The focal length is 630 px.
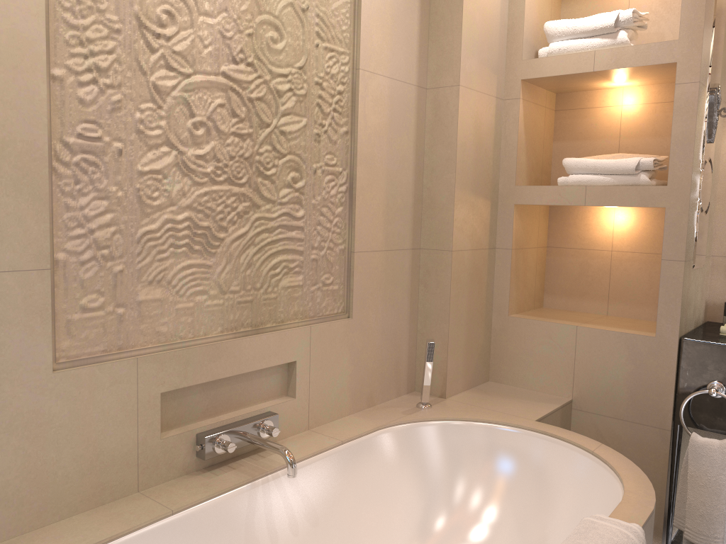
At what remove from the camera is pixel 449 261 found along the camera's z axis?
2494 mm

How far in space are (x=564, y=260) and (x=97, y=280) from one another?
214 centimetres

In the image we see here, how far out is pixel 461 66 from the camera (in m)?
2.42

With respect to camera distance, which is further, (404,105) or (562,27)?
(562,27)

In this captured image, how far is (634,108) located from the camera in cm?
273

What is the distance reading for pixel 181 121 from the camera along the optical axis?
1.68 metres

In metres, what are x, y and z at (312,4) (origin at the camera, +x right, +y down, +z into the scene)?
(-0.16, -0.86, 2.02)

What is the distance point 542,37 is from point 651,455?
5.92 feet

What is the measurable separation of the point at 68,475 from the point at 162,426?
28 cm

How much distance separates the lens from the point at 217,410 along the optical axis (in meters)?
1.88

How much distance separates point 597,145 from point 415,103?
3.05ft

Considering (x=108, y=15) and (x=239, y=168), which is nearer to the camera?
(x=108, y=15)

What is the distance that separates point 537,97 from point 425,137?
0.63m

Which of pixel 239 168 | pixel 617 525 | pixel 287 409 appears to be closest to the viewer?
pixel 617 525

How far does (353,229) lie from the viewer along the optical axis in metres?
2.24

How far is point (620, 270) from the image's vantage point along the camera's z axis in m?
2.80

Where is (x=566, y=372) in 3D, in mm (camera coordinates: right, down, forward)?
(843, 415, 2601)

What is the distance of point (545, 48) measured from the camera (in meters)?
2.63

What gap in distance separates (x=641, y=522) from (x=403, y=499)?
33.1 inches

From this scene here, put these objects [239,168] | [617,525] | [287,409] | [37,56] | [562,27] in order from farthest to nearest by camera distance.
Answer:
1. [562,27]
2. [287,409]
3. [239,168]
4. [617,525]
5. [37,56]

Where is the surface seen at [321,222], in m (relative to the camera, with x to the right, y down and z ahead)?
(-0.14, -0.17, 2.14)

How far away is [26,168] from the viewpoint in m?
1.36

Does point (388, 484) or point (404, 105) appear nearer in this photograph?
point (388, 484)
